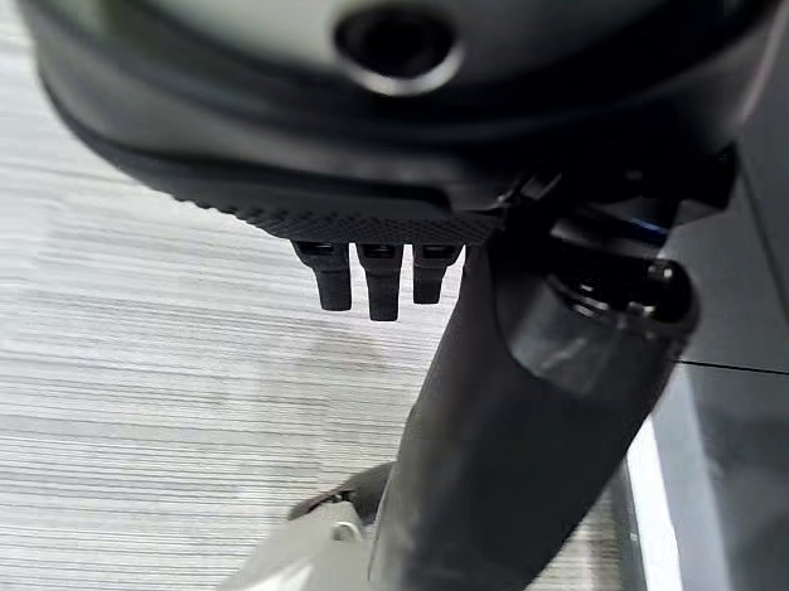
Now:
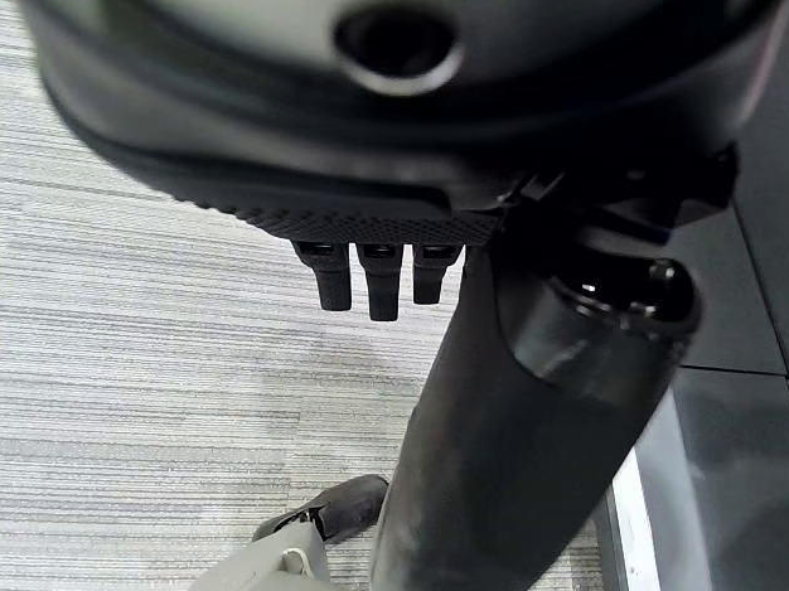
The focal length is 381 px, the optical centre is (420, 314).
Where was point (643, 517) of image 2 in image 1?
[661, 508]
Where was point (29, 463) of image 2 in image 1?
[74, 442]
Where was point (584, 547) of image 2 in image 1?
[601, 539]
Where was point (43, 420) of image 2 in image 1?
[89, 402]
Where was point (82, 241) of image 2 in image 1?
[123, 232]
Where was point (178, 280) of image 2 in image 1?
[214, 271]
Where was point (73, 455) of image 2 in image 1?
[117, 436]
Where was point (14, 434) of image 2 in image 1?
[61, 415]
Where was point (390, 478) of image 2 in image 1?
hidden
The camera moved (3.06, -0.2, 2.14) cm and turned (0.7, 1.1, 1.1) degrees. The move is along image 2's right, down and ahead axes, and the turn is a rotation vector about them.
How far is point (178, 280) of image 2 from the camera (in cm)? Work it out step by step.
Match in image 1: (214, 271)
Lens distortion: small
Corrected for the turn = (214, 271) rotated by (-0.7, -1.1, -1.1) degrees = (204, 279)
Disparity in x = 204 - 178 = 26 px
Pixels from centre = 204 - 420 = -216 px
Depth = (focal length * move right - pixels from centre * move ahead) / disparity = (381 * 3.06 - (-216) * 2.14) / 26 = (1165.86 - (-462.24)) / 26 = 1628.1 / 26 = 62.6 cm
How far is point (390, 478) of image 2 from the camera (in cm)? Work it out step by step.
Match in image 1: hidden, so can't triangulate
Depth: about 60.3 cm
